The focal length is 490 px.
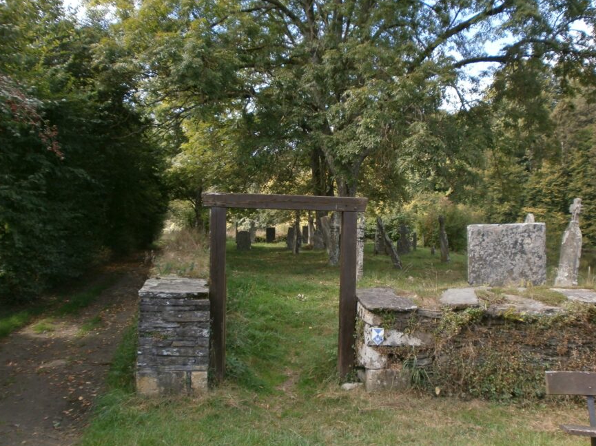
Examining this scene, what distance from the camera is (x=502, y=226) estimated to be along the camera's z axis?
952cm

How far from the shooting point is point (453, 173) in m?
13.6

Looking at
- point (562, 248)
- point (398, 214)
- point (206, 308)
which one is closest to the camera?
point (206, 308)

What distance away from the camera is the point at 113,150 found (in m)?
14.7

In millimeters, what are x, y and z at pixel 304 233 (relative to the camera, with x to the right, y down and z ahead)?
(443, 696, 32002)

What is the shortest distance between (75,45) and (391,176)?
10.9m

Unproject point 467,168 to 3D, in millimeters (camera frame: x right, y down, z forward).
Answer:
(5006, -1596, 14650)

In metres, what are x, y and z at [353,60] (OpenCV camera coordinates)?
(1.54, -4.51, 13.71)

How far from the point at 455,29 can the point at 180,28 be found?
8.18 m

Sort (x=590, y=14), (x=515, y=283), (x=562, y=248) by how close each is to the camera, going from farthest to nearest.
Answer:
(x=590, y=14)
(x=562, y=248)
(x=515, y=283)

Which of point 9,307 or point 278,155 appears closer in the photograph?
point 9,307

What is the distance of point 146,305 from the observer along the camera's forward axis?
18.8ft

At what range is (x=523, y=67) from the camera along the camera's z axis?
14097mm

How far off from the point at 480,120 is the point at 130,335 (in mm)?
11855

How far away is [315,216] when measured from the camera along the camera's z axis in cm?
2517

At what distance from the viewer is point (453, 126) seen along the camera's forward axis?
13.0 metres

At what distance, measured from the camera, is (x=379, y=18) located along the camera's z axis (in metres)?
14.2

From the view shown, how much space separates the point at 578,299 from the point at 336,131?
934 cm

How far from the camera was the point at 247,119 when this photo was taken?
16.3 metres

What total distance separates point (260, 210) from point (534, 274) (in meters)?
14.4

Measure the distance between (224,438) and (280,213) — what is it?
2004 cm

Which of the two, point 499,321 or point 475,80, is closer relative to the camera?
point 499,321

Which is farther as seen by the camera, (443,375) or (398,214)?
(398,214)
